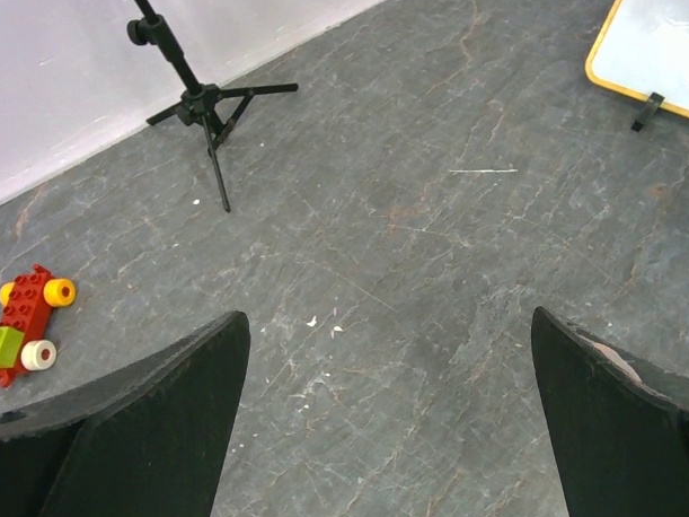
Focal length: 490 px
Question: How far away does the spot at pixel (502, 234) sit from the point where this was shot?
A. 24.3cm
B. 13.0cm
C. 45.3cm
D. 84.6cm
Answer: C

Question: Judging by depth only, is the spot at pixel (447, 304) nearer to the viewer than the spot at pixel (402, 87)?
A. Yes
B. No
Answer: A

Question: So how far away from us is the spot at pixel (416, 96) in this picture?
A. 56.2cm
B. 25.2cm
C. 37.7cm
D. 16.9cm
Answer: A

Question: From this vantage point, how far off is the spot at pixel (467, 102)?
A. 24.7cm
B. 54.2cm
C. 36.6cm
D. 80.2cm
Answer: B

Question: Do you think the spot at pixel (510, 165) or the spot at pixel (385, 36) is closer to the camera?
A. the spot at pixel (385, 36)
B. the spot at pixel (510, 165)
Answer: B

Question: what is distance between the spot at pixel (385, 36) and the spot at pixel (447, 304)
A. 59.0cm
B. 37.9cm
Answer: B

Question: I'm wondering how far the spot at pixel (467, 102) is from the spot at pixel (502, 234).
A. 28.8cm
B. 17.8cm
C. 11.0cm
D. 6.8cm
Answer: B

